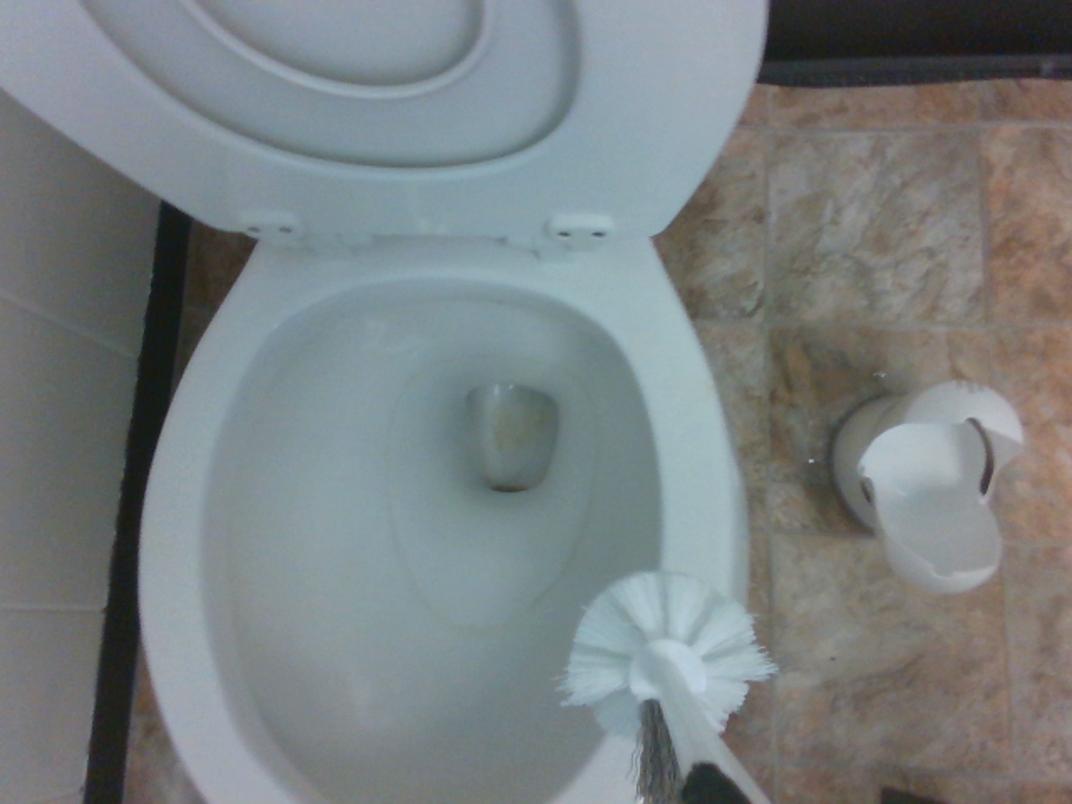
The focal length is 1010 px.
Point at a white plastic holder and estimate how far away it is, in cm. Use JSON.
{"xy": [922, 456], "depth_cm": 79.9}
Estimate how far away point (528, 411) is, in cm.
87.0
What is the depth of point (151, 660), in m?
0.604
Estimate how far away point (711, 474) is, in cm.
57.6
